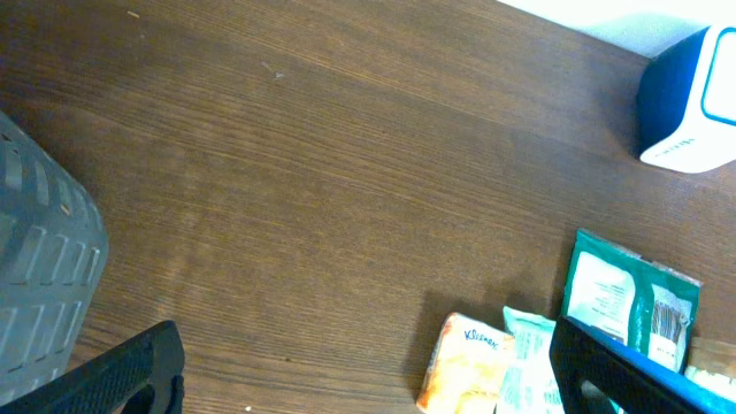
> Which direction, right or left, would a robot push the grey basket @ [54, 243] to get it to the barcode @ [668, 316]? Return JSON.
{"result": "right"}
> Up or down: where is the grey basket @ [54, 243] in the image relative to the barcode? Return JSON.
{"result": "up"}
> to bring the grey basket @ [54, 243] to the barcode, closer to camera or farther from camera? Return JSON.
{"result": "farther"}
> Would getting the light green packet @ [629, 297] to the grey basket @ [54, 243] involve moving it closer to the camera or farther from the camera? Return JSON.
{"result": "closer"}
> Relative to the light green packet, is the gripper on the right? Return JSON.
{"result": false}
